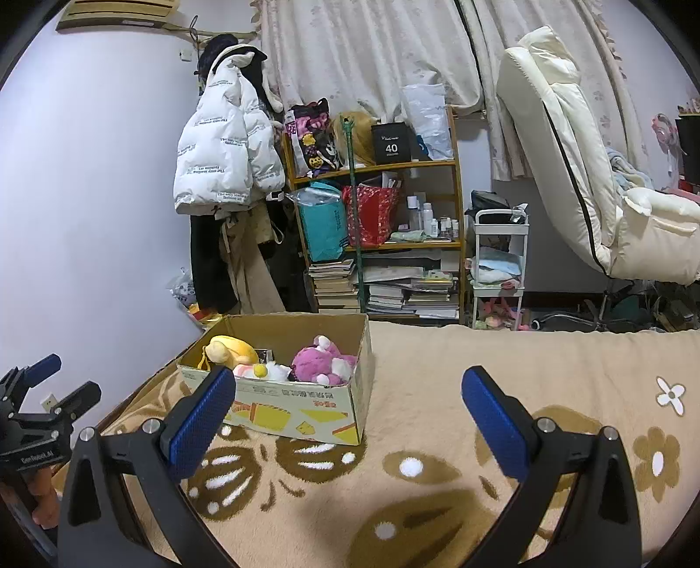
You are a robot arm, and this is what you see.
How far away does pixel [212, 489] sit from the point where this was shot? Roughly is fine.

~24 cm

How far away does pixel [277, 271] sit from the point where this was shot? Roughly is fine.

~126 cm

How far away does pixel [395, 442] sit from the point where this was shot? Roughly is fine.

~29 cm

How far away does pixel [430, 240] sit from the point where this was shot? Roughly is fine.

~106 cm

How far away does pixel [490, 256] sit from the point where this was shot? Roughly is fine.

~95 cm

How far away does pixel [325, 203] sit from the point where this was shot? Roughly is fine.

~102 cm

